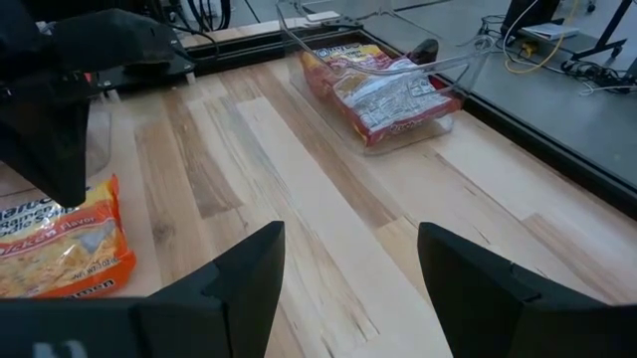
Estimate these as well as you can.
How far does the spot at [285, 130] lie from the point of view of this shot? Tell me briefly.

Somewhere near 42 centimeters.

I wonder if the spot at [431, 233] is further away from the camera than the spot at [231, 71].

no

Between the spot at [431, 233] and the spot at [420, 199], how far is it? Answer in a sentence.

It's about 25 centimeters.

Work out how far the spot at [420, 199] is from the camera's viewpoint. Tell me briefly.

33 centimeters, roughly.

